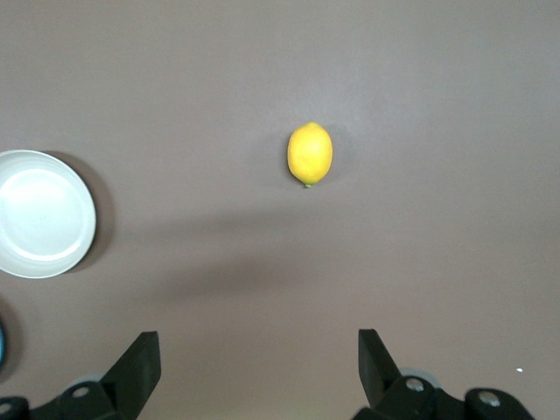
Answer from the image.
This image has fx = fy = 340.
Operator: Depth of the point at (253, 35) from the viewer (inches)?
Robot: Approx. 19.5 in.
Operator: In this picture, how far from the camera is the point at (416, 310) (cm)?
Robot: Approx. 55.8 cm.
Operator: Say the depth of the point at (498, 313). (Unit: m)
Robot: Approx. 0.559 m.
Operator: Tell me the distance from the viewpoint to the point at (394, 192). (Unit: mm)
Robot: Approx. 529 mm.
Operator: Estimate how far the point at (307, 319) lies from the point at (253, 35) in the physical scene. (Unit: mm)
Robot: Approx. 452 mm.
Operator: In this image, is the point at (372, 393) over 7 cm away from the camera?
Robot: Yes.
